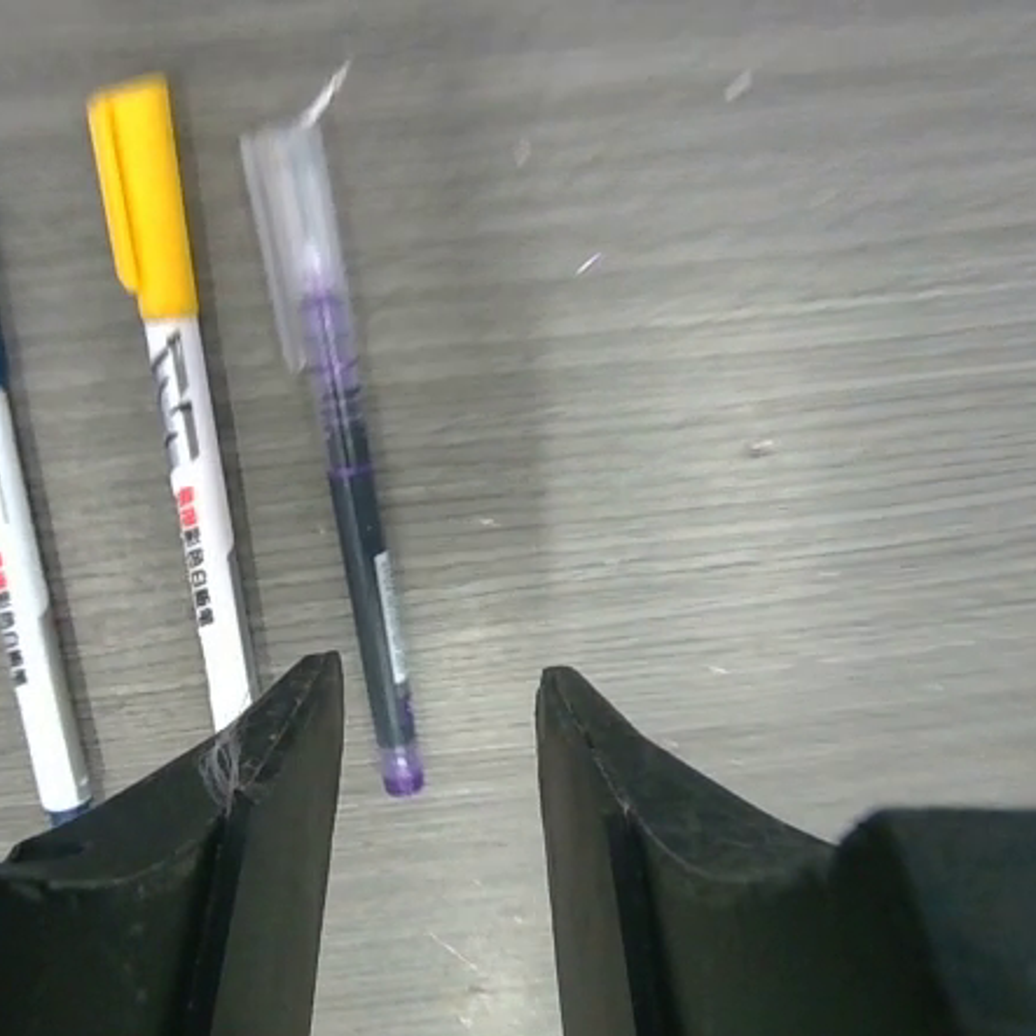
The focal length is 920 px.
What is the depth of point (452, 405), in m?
0.189
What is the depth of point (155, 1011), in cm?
6.5
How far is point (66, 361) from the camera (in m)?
0.182
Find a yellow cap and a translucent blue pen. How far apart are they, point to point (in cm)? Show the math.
Yellow cap: pixel (132, 139), depth ≈ 16.0 cm
Translucent blue pen: pixel (284, 157), depth ≈ 17.0 cm
Offset in the image plane ≈ 2.5 cm
Depth offset = 17.0 - 16.0 = 1.0 cm
Distance = √(offset in the image plane² + depth offset²) = √(2.5² + 1.0²) = 2.7 cm
